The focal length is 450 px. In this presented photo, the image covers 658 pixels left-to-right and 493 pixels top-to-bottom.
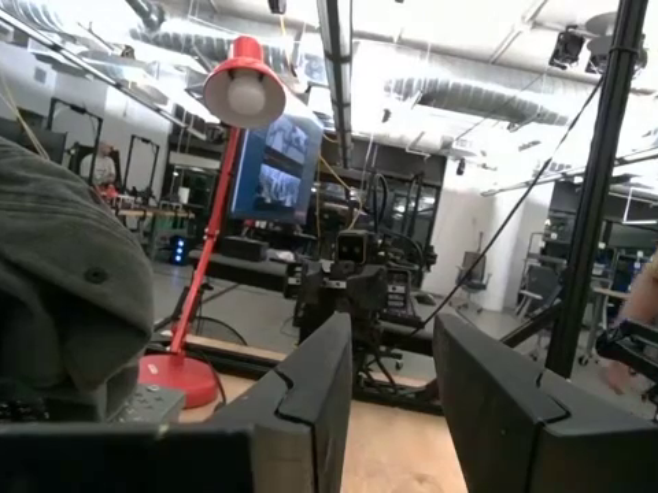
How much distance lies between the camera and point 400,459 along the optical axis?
580 millimetres

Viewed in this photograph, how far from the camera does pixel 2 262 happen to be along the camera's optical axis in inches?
8.02

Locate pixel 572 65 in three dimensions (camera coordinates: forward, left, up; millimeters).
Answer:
(3766, -2125, 1586)

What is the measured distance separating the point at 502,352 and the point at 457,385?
12 mm

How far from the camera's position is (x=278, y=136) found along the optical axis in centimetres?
140.6

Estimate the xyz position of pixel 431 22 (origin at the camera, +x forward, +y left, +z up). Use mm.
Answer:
(4009, -934, 2045)

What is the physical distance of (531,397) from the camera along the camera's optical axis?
0.208ft

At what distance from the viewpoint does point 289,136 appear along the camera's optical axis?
1482 millimetres

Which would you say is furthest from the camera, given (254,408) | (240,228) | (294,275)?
(240,228)

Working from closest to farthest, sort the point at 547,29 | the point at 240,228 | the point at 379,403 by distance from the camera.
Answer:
1. the point at 379,403
2. the point at 240,228
3. the point at 547,29

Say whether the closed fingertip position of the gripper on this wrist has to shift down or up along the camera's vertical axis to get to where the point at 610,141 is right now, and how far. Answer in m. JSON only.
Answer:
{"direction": "up", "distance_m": 0.198}

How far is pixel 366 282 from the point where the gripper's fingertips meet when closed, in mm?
483

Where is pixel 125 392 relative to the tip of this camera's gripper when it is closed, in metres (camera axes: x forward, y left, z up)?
(0.145, 0.130, -0.062)

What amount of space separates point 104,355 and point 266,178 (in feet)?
3.937

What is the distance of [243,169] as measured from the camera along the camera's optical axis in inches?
47.88

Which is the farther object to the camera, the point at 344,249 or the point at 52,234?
the point at 344,249

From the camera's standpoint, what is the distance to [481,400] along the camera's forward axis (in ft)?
0.248

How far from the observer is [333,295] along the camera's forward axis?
634 mm

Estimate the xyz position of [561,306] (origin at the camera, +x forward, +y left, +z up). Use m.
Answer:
(0.745, -0.401, -0.103)

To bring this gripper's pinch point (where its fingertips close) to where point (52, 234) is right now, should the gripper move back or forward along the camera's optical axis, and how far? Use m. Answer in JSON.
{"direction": "forward", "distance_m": 0.099}

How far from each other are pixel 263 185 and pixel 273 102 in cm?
68.0

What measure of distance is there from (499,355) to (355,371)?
0.732 m

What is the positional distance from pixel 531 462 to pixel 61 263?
0.689ft

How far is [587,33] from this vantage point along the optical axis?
3.515 metres

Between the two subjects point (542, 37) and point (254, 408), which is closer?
point (254, 408)

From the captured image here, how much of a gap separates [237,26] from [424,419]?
4859 mm
